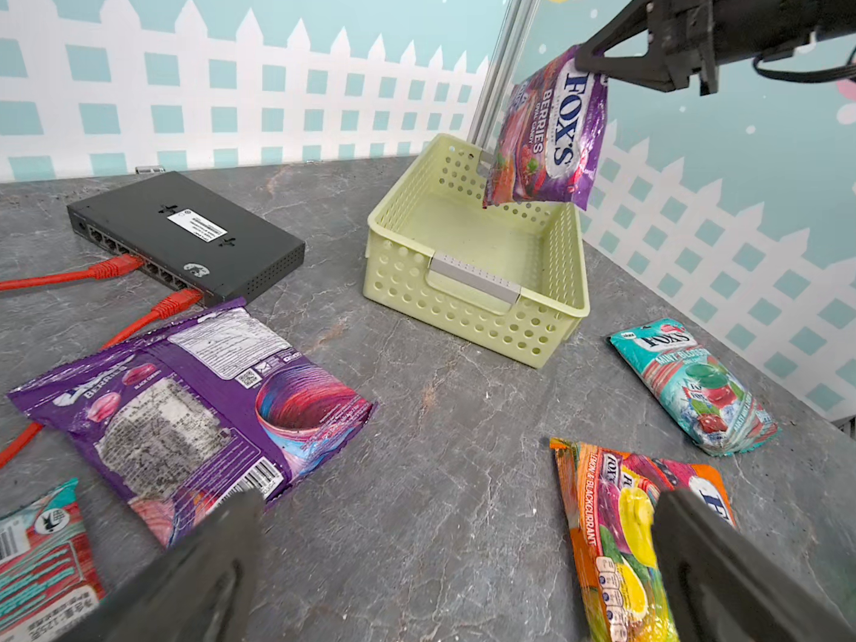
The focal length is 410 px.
### Does moving the fruit bag at 704,397 to where the purple bag at 199,412 is mean moving it farther from the camera or closer to the camera?
A: farther
B: closer
B

### Toward the purple bag at 199,412, does the basket at 469,281 need to move up or down in the image?
A: up
B: down
B

### Which direction, right or left, would a robot push the purple bag at 199,412 to get it to the fruit bag at 704,397?
A: right
B: left
A

### Lateral alignment with the basket at 469,281: which direction should the gripper move?
A: right
B: left
A

